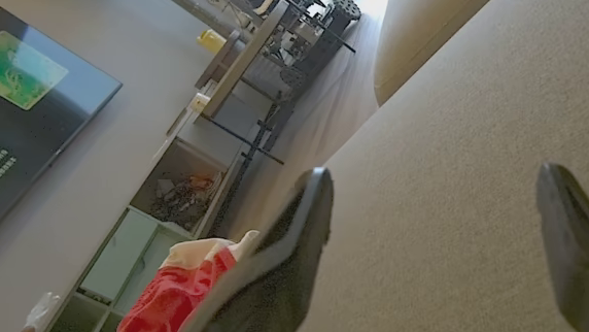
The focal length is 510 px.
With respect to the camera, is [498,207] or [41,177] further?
[41,177]

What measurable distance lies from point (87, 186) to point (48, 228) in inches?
11.62

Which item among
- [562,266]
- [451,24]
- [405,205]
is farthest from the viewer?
[451,24]

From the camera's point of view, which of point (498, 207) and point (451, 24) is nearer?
point (498, 207)

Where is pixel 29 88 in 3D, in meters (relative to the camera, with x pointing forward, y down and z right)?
(3.082, -0.420, -1.365)

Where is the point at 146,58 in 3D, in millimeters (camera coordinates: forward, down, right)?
(3649, -712, -938)

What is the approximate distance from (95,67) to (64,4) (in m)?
0.538

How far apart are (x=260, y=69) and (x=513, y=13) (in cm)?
334.6

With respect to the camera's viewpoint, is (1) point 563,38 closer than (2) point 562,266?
No

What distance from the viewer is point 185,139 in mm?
3024

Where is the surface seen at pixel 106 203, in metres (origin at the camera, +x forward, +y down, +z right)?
(2.974, 0.189, -0.941)

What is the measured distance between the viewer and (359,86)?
2.329 meters

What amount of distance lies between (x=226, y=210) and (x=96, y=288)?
1000mm

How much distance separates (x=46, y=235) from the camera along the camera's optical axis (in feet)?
9.056

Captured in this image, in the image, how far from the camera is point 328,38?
3.244 metres

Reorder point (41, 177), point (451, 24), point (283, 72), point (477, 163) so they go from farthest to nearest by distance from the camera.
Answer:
point (283, 72)
point (41, 177)
point (451, 24)
point (477, 163)

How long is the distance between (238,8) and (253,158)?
93.8 cm

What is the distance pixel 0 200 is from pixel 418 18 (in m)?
2.502

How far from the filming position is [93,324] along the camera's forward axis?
2.397 meters

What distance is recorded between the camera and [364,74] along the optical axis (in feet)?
7.816

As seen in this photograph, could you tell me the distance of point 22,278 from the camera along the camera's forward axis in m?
2.613

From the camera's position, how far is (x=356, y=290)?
1.145 feet

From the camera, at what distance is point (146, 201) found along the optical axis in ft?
9.885
